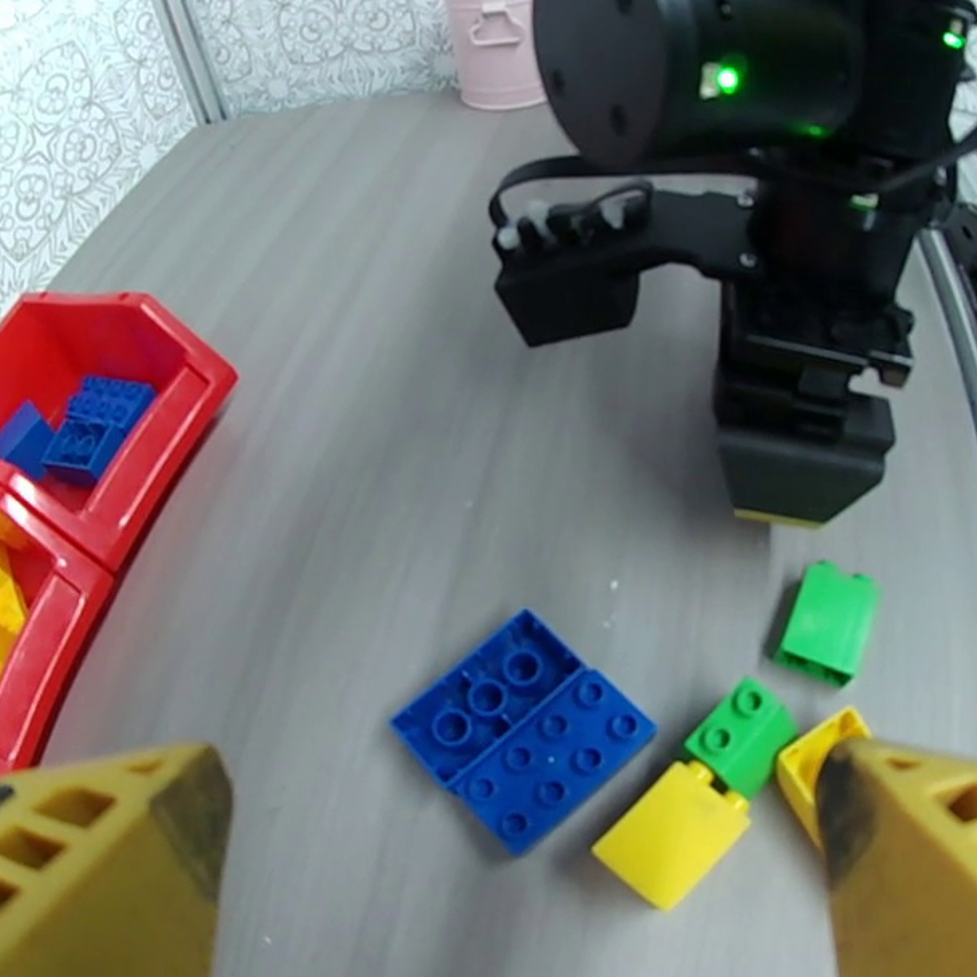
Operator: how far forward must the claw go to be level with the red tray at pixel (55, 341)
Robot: Around 291 mm forward.
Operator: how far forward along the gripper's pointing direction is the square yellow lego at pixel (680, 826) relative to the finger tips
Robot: The square yellow lego at pixel (680, 826): 47 mm.
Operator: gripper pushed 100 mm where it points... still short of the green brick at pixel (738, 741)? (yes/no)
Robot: no
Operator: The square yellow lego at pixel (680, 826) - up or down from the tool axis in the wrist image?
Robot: Should be down.
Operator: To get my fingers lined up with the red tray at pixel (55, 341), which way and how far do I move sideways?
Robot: For the red tray at pixel (55, 341): 290 mm left.
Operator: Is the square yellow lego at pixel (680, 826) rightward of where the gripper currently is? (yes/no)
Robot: yes
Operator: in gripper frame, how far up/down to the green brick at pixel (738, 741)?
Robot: The TCP, moving up or down in the gripper's frame to center on the green brick at pixel (738, 741), needs to go 78 mm down.
